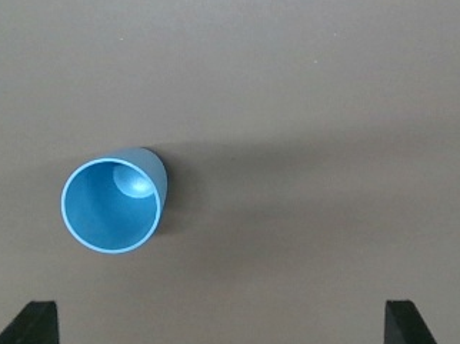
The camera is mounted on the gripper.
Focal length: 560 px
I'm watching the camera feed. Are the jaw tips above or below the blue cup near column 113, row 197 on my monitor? Below.
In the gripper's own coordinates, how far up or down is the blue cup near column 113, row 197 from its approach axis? 0.059 meters down.
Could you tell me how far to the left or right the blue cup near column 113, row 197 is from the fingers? 0.128 meters to the left.
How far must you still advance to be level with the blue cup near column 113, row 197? 0.358 meters.
